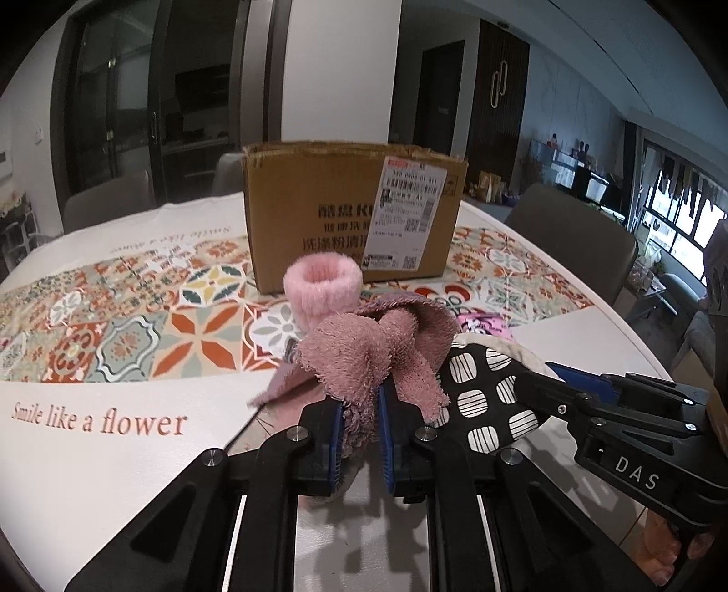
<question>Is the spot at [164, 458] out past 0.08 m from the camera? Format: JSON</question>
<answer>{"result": true}</answer>
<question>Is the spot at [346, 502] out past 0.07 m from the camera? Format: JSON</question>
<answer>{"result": true}</answer>
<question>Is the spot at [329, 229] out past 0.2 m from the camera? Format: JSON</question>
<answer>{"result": true}</answer>
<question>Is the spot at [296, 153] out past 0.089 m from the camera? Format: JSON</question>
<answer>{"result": true}</answer>
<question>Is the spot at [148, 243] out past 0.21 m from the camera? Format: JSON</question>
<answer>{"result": true}</answer>
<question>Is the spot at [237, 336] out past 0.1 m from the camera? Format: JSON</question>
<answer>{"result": true}</answer>
